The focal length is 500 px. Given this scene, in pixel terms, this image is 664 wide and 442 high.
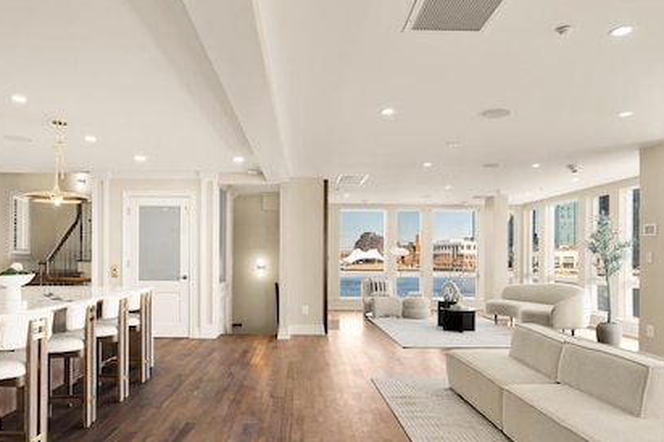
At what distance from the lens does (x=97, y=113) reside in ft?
15.2

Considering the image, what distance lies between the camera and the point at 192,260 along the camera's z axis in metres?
7.58

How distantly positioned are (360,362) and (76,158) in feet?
14.9

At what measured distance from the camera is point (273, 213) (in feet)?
31.2

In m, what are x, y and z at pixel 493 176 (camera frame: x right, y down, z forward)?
(2.65, -0.71, 8.45)

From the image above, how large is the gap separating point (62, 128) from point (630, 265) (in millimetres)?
8923

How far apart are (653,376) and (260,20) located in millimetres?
2797

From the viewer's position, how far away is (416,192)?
10.5 m

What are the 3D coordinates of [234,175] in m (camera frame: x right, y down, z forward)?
(-1.53, -0.70, 7.81)

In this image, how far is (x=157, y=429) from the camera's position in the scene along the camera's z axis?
3.42m

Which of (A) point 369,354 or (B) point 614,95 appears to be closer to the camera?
(B) point 614,95

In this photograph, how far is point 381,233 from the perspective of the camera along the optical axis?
488 inches

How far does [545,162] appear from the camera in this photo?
7182mm

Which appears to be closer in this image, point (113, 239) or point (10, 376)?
point (10, 376)

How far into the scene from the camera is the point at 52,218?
1008 cm

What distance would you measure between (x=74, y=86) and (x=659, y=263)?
620 centimetres

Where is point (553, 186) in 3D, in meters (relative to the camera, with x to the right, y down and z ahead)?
(4.09, -0.61, 9.55)

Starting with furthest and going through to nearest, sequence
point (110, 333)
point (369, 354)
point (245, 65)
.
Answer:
point (369, 354) > point (110, 333) > point (245, 65)

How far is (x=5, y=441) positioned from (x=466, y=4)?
11.5ft

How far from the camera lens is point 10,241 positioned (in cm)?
899

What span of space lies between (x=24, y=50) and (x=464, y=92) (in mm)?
3190

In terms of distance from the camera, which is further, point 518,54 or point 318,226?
point 318,226

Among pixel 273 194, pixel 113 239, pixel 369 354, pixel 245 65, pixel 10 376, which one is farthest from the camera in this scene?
pixel 273 194
